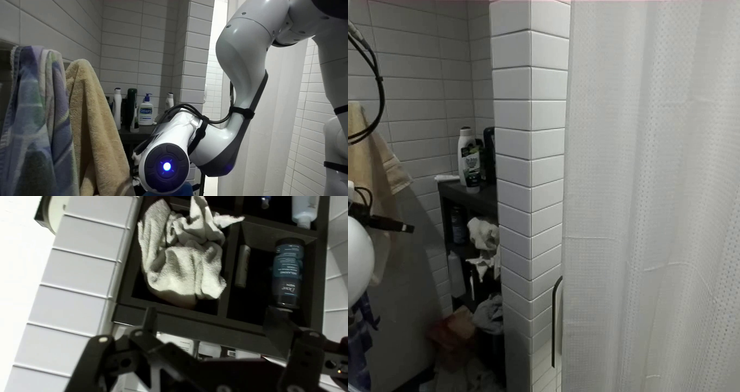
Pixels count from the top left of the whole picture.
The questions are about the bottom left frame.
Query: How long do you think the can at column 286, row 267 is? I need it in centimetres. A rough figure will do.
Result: 17 cm
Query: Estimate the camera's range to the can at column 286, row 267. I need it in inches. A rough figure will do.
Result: 19 in
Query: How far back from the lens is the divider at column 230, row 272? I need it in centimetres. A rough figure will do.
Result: 45 cm
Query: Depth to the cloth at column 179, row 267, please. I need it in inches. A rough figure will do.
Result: 16 in
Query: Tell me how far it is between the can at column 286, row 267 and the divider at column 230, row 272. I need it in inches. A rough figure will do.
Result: 6 in
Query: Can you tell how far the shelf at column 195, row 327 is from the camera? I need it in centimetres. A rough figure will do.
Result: 41 cm
